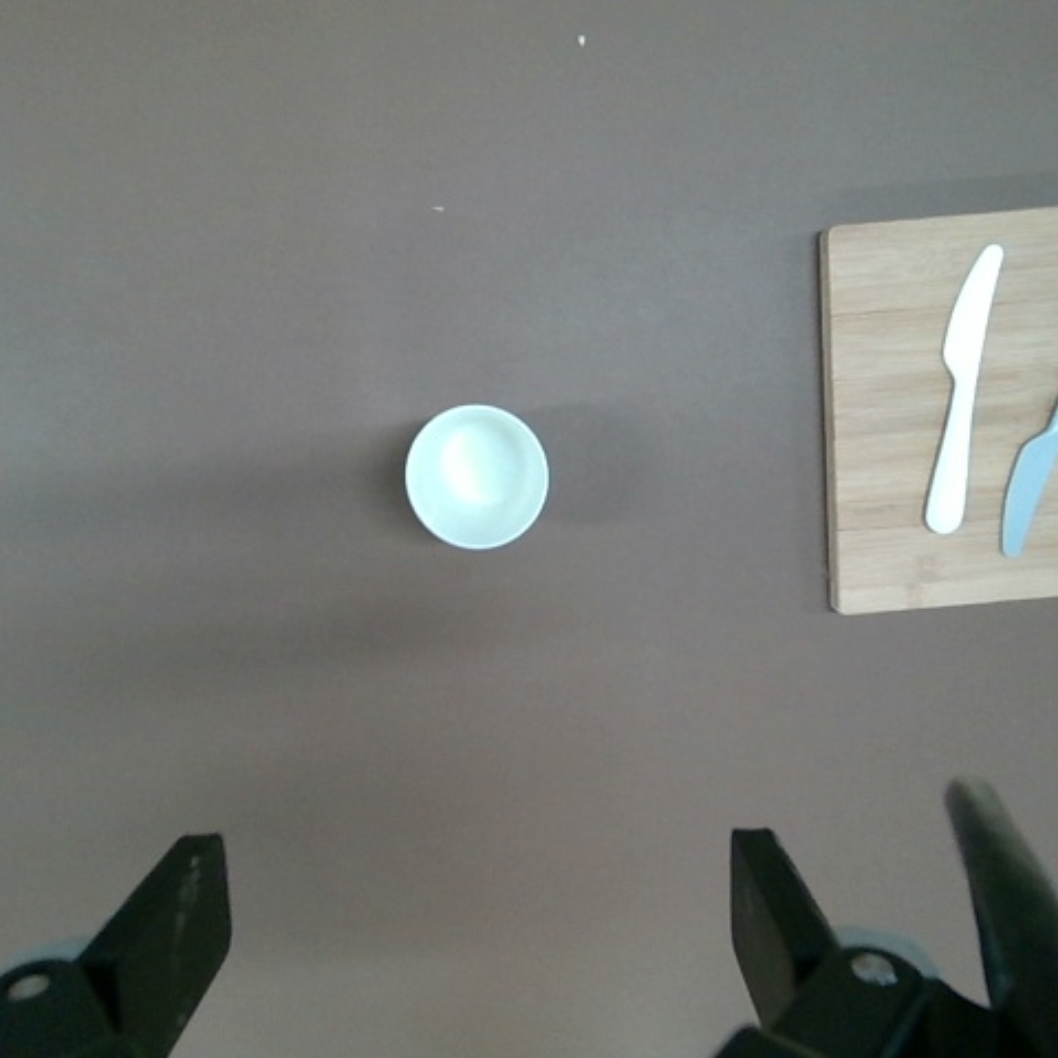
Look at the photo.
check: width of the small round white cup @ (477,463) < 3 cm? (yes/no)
No.
